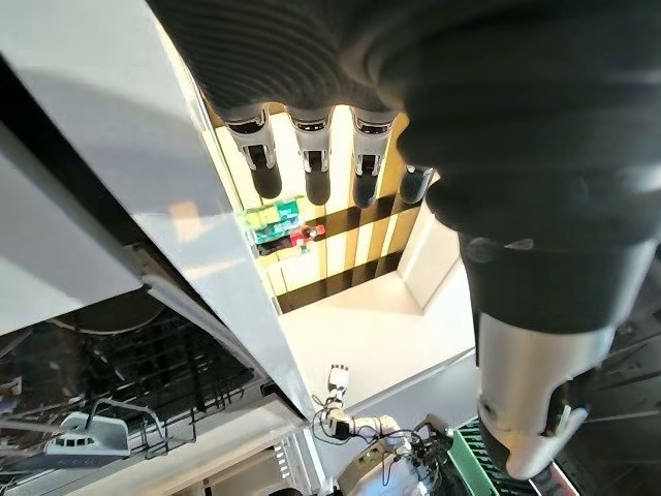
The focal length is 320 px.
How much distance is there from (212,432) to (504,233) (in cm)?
76.0

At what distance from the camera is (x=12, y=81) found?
0.322ft

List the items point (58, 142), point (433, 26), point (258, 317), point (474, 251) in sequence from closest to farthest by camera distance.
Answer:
point (433, 26) → point (474, 251) → point (58, 142) → point (258, 317)

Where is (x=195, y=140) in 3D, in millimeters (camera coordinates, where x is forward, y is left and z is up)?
(115, 50, 45)

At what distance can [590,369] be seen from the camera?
0.092 metres

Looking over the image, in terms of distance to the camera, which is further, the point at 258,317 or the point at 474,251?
the point at 258,317

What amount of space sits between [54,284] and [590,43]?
21.7 centimetres

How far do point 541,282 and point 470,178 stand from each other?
0.030 metres

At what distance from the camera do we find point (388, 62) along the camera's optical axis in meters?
0.062

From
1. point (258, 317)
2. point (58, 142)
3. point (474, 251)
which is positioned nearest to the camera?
point (474, 251)

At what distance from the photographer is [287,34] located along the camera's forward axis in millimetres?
68

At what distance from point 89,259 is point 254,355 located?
19.5cm

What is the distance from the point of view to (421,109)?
64 millimetres

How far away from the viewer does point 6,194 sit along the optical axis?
0.116 metres

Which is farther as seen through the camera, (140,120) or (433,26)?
(140,120)

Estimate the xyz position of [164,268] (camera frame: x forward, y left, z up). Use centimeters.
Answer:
(20.6, 11.0, -0.1)

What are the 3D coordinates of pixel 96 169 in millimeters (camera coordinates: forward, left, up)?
(108, 80, 32)

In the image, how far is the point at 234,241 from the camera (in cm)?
17.0

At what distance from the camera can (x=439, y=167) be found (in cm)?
7.1

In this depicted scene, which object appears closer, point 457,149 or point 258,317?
point 457,149

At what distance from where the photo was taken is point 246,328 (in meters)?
0.259

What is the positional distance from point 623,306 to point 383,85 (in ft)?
0.238

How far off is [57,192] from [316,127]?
0.107 m
